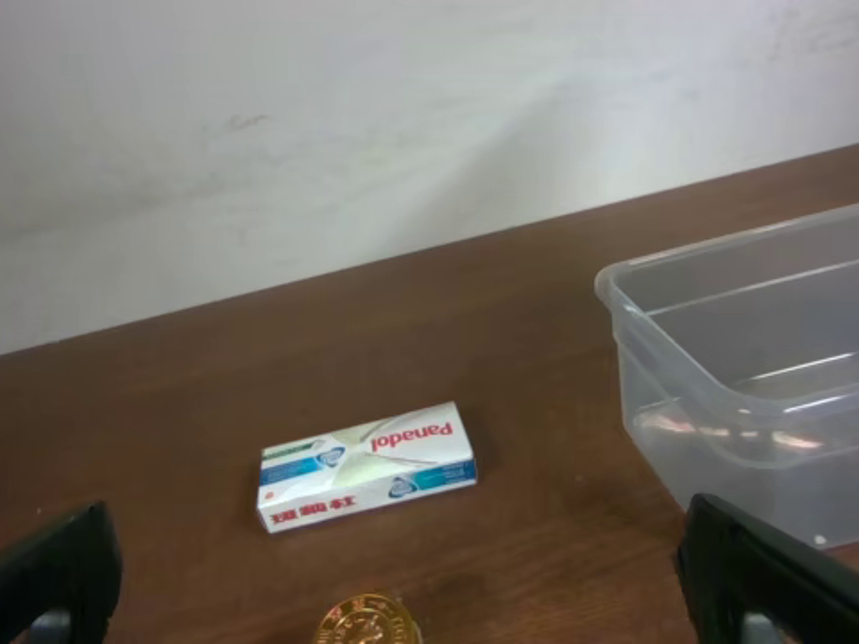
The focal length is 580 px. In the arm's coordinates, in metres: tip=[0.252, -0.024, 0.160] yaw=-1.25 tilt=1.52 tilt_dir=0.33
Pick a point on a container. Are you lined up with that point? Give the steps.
Container: pixel (689, 412)
Spot straight below the gripper: below the picture
Error right in the picture ~ 0.104 m
Error up in the picture ~ 0.130 m
Picture right, in the arm's axes = (cos(yaw), sin(yaw)) = (cos(-1.25), sin(-1.25)) = (0.315, -0.949)
Picture up, in the arm's axes = (-sin(yaw), cos(yaw)) = (0.949, 0.315)
Move = error right * picture right + error up * picture up = 0.104 * (0.315, -0.949) + 0.130 * (0.949, 0.315) = (0.156, -0.058) m
Goal = tip + move = (0.252, -0.024) + (0.156, -0.058) = (0.408, -0.082) m
Length of the move = sqrt(0.156**2 + (-0.058)**2) = 0.166 m
Lined up (within 0.02 m)? 0.166 >= 0.02, so no
